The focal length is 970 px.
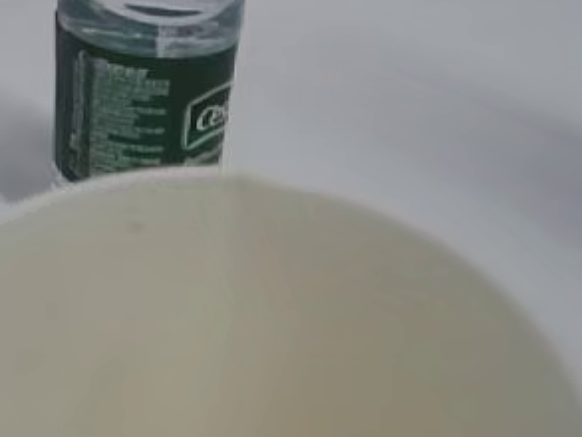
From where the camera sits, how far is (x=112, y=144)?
289 millimetres

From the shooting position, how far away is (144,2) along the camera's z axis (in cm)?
27.0

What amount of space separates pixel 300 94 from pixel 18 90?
0.423 ft

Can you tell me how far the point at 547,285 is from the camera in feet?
1.158

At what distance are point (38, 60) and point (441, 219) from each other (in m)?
0.196

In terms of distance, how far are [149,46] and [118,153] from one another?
0.035 meters

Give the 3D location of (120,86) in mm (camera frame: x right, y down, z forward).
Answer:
(-49, -38, 280)

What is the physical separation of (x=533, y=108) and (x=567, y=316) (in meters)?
0.175

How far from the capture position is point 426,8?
1.943 ft

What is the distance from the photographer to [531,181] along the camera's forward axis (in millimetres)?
420

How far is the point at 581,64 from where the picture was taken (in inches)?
21.72

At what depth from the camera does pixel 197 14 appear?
27.6 centimetres

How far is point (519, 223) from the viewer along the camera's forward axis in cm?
38.9

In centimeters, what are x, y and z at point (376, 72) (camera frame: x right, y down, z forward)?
(4.2, -7.2, 49.6)

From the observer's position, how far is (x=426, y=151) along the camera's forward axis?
0.429 m

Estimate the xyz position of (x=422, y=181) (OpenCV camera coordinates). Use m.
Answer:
(0.052, -0.015, 0.404)

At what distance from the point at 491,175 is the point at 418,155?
0.101 feet

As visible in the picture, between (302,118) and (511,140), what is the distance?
0.095m
